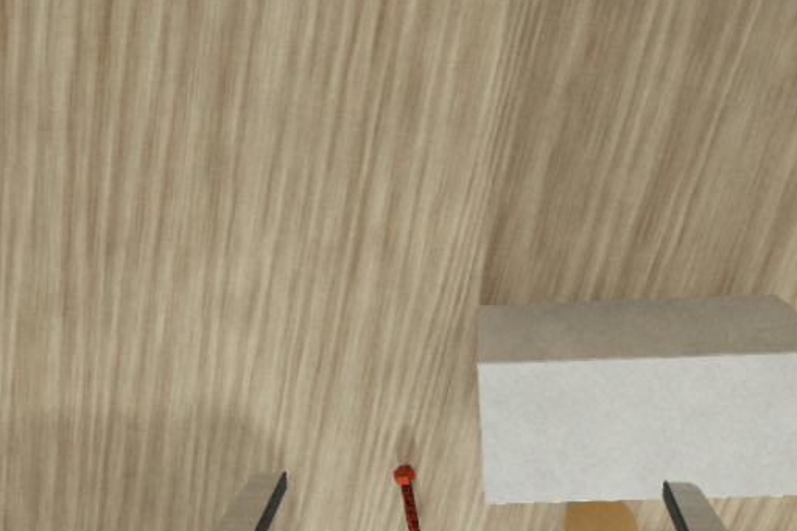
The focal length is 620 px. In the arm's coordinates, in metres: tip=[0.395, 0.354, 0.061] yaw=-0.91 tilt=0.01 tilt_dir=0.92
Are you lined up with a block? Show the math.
Block: at (654, 399)
Spot straight below the gripper: (477, 344)
Gap right in the image ≈ 0.046 m
Gap up in the image ≈ 0.005 m (measured parallel to the ground, though from here the point appears below the landing spot)
Image right, in the arm's axes = (cos(yaw), sin(yaw)) = (cos(-0.91), sin(-0.91)) = (0.614, -0.790)
Image up, in the arm's axes = (-sin(yaw), cos(yaw)) = (0.790, 0.614)
Move = gap right × image right + gap up × image up = 0.046 × (0.614, -0.790) + 0.005 × (0.790, 0.614) = (0.032, -0.033) m
New position = tip + move = (0.395, 0.354) + (0.032, -0.033) = (0.427, 0.321) m
Length of the move = √(0.032² + (-0.033)²) = 0.046 m
Lined up (within 0.02 m)? 0.046 ≥ 0.02, so no
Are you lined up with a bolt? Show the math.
Bolt: at (405, 480)
Spot straight below the gripper: (477, 344)
Gap right in the image ≈ -0.023 m
Gap up in the image ≈ -0.046 m
Image right, in the arm's axes = (cos(yaw), sin(yaw)) = (cos(-0.91), sin(-0.91)) = (0.614, -0.790)
Image up, in the arm's axes = (-sin(yaw), cos(yaw)) = (0.790, 0.614)
Move = gap right × image right + gap up × image up = -0.023 × (0.614, -0.790) + (-0.046) × (0.790, 0.614) = (-0.050, -0.010) m
New position = tip + move = (0.395, 0.354) + (-0.050, -0.010) = (0.345, 0.344) m
Length of the move = √((-0.050)² + (-0.010)²) = 0.051 m
Lined up (within 0.02 m)? 0.051 ≥ 0.02, so no
